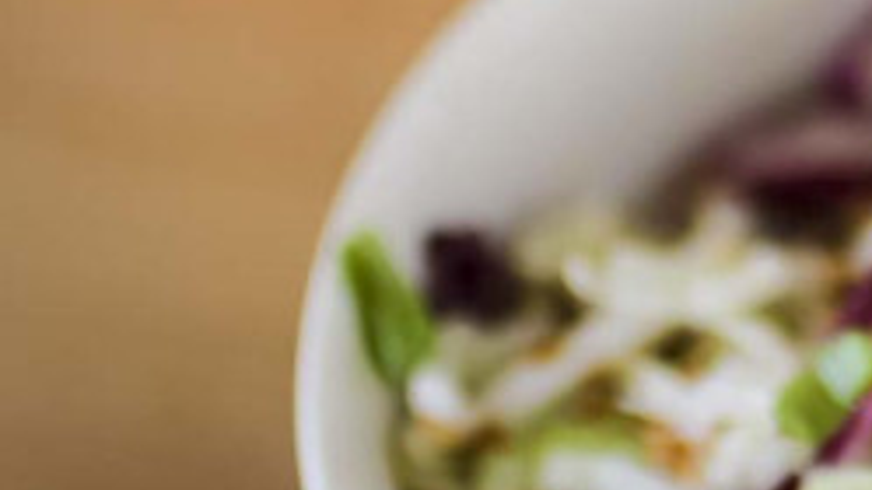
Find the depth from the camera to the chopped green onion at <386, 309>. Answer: ~26.9 centimetres
